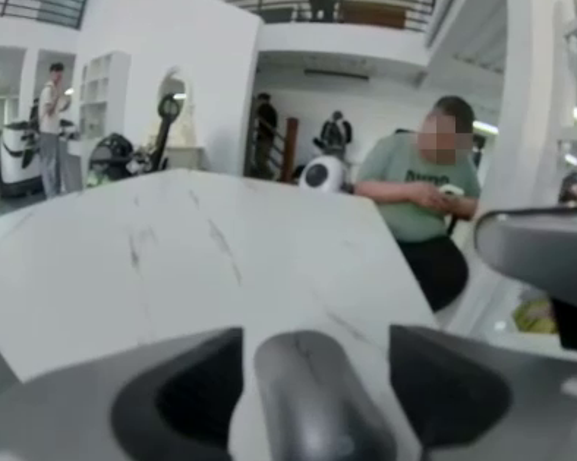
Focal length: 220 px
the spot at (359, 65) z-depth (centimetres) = 293.9
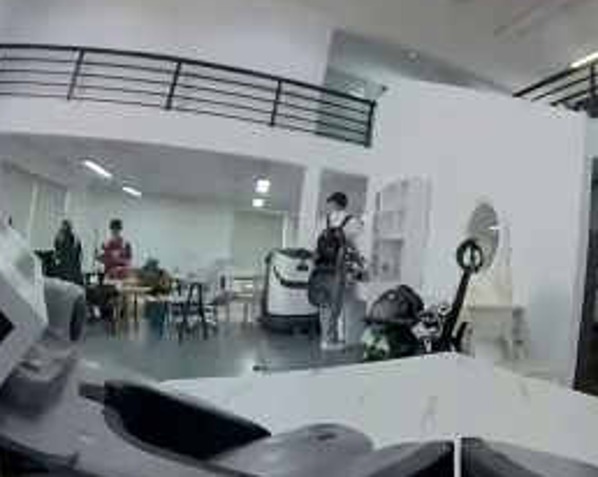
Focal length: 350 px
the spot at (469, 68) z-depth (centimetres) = 541.7
